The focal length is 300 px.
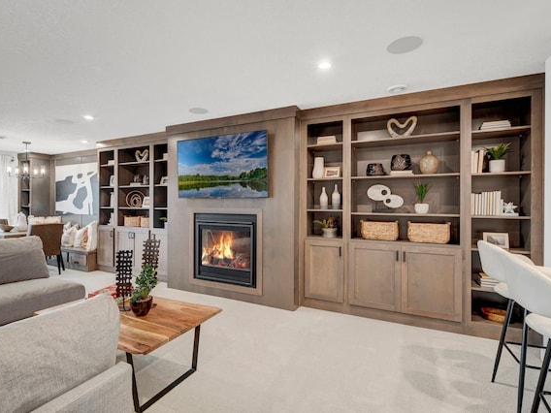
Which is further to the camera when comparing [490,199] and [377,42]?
[490,199]

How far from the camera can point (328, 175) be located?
12.2 feet

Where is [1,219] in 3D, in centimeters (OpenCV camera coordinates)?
(-543, 26, 577)

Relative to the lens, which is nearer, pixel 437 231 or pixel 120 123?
pixel 437 231

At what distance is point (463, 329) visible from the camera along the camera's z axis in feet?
9.85

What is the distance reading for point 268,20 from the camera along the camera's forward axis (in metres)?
1.86

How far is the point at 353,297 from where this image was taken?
3.44 meters

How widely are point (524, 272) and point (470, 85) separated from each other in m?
2.25

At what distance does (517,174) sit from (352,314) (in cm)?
219

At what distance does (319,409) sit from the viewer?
6.16 ft

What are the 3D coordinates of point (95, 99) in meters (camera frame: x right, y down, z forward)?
(-1.95, -1.16, 3.19)

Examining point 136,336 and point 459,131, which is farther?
point 459,131

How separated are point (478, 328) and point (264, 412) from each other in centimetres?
232

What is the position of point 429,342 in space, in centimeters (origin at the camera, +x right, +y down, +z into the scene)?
(141, 125, 281)

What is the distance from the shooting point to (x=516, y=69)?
2.60 meters

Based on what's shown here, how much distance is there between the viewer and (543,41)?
2.16 m

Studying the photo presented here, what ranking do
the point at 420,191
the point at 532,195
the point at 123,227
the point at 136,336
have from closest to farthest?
the point at 136,336 < the point at 532,195 < the point at 420,191 < the point at 123,227

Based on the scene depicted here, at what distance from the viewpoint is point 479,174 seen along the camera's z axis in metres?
2.94

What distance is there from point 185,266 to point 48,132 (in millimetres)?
3105

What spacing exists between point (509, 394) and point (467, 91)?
8.31 feet

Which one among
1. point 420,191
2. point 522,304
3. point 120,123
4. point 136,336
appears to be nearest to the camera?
point 522,304

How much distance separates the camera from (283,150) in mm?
3618

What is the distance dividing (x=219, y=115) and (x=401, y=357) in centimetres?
327
